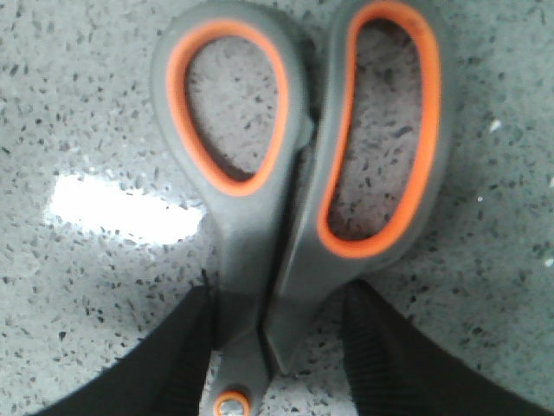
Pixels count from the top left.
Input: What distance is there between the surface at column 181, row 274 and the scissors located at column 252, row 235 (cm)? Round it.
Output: 3 cm
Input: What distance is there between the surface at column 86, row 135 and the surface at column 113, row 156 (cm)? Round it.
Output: 1 cm
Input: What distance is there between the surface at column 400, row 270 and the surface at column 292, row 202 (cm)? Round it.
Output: 4 cm
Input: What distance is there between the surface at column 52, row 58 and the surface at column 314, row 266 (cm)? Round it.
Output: 9 cm
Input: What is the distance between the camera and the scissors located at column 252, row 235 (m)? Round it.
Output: 0.11 m
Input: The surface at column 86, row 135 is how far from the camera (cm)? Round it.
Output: 12 cm
